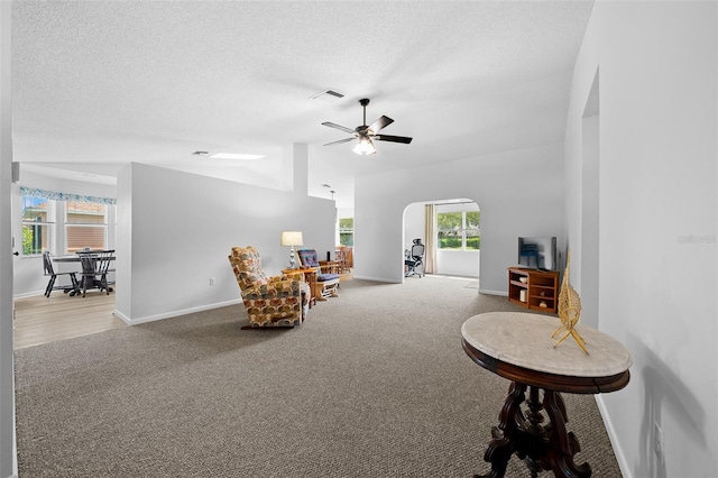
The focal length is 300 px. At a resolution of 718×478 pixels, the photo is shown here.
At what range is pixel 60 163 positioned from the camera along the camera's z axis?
586cm

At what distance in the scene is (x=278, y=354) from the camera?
286 centimetres

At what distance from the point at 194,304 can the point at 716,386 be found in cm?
509

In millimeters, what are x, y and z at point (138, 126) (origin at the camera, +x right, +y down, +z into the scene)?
(-3203, -1638, 4305)

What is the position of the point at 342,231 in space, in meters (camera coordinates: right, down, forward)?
(-0.71, -0.32, 12.95)

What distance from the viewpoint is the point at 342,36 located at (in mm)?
2537

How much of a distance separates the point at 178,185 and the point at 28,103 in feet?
5.52

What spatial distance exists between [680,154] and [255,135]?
526 cm

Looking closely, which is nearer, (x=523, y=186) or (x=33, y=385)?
(x=33, y=385)

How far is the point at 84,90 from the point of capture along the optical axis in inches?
127

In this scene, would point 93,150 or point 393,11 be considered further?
point 93,150

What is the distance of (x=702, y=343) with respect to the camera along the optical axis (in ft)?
2.69

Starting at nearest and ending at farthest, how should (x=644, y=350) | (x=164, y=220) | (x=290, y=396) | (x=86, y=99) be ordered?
(x=644, y=350) → (x=290, y=396) → (x=86, y=99) → (x=164, y=220)

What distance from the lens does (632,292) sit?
1.34m

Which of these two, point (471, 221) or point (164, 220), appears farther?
point (471, 221)

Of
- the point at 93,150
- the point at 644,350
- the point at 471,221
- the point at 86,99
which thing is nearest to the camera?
the point at 644,350

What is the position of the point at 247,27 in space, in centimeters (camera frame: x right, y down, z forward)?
(-91, -172, 241)

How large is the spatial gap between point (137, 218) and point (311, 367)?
124 inches

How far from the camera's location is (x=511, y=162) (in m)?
5.75

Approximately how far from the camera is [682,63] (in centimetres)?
94

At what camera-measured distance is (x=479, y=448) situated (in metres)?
1.59

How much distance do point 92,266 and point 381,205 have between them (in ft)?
20.2

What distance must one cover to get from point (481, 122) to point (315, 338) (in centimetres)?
405
